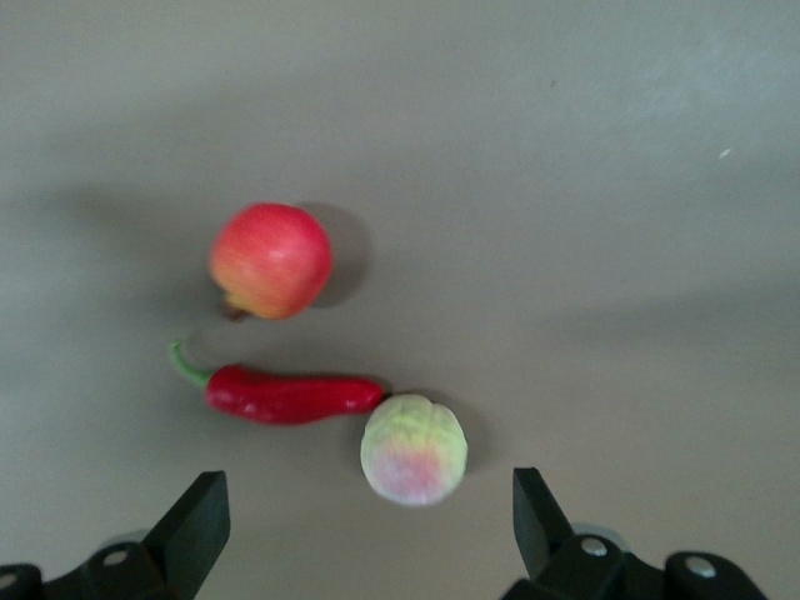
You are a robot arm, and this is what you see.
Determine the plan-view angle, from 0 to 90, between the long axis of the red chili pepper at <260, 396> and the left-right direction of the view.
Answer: 7°.
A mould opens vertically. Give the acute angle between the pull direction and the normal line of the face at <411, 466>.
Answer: 9°.
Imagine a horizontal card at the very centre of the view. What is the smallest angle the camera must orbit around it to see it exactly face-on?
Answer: 15°.
